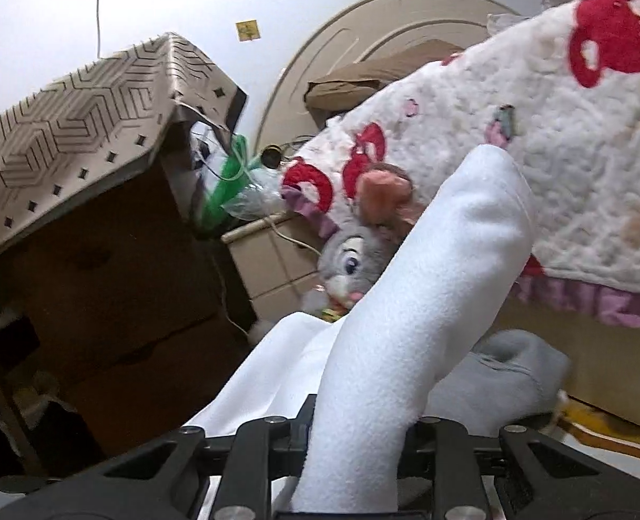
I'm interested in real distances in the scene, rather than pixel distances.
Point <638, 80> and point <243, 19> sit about 127.3 cm from each other.
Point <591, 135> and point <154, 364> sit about 74.0 cm from each other.
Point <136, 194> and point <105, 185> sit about 8.3 cm from each other.
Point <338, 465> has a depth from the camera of 8.7 cm.
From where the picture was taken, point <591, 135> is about 34.8 cm away.
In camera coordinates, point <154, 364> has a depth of 64.0 cm.
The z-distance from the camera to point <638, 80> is 27.2 cm.
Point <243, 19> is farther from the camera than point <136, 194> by 58.2 cm.
